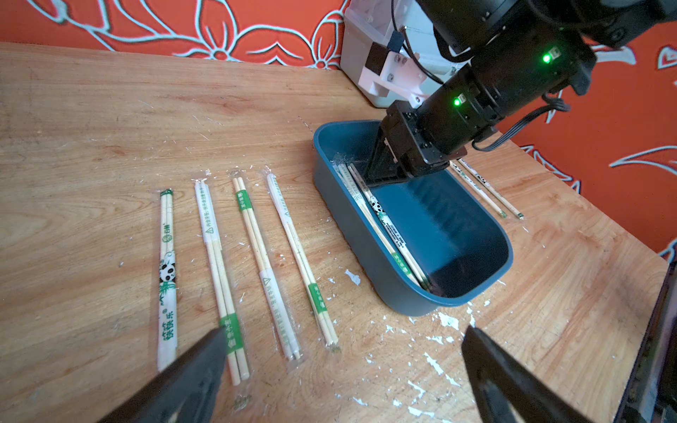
1. How much does the wrist need to advance for the fingertips to be even with the blue storage box near (457, 240)? Measure in inches. Round it.
8 inches
2. Is the blue storage box near (457, 240) right of the gripper or left of it?
right
